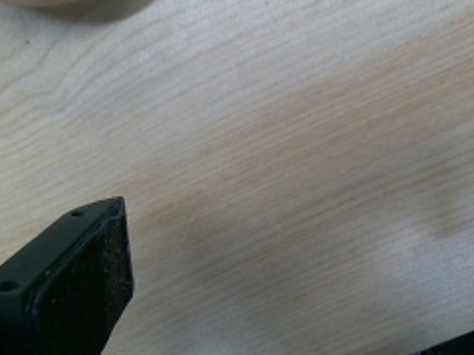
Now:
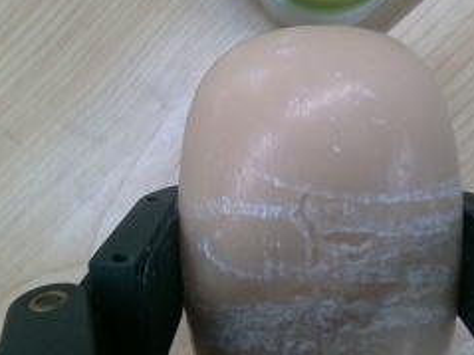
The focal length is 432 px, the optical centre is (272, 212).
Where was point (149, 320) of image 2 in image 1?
on the gripper
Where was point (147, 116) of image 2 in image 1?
out of view
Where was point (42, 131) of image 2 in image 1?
out of view
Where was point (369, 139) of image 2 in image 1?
out of view
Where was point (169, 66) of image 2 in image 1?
out of view
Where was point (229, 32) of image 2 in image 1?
out of view
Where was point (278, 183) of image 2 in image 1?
out of view
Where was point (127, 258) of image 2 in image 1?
on the gripper
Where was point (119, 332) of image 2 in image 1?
on the gripper
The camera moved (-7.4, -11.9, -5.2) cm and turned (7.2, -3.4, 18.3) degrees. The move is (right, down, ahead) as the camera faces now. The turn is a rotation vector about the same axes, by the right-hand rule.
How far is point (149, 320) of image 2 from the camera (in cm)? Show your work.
Match in image 1: it moves with the camera, so can't triangulate
Depth by eye ≈ 6.7 cm
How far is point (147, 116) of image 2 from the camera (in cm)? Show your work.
Match in image 1: out of view, so can't triangulate
Depth by eye ≈ 15.3 cm
